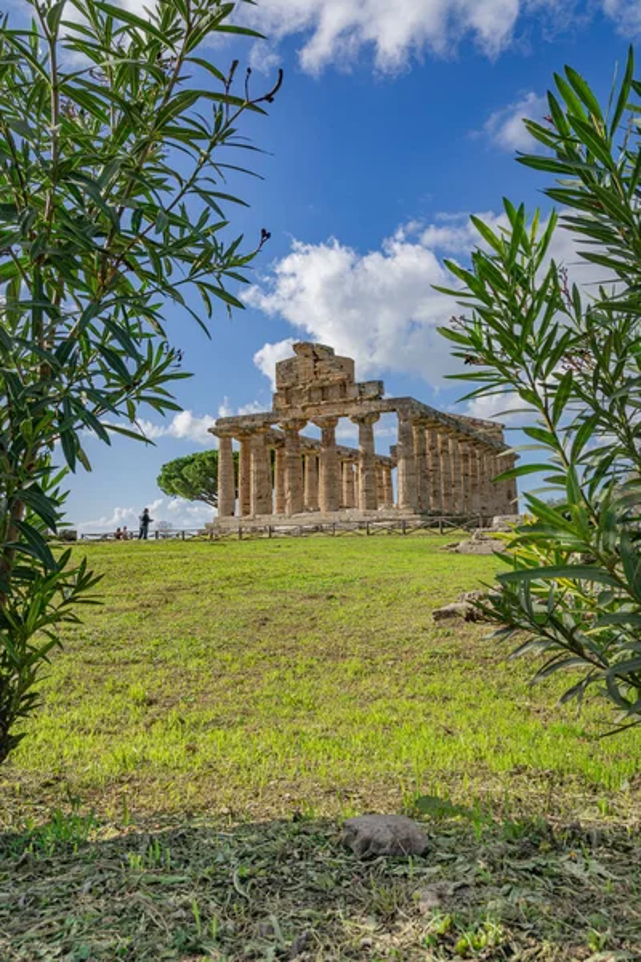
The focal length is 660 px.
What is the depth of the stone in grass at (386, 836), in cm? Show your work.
Opposite edges: (341, 838), (428, 835)
True size ~ 36.9 cm
Size in the image = sqrt((428 - 341)**2 + (838 - 835)**2) = 87 px
Distance from the camera = focal length * true size / size in the image = 660 * 36.9 / 87 = 279.9 cm
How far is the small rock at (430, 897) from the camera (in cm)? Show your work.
Opposite edges: (430, 884), (430, 911)
True size ~ 10.0 cm
Size in the image = 911 - 884 = 27 px
Distance from the camera = focal length * true size / size in the image = 660 * 10.0 / 27 = 244.4 cm
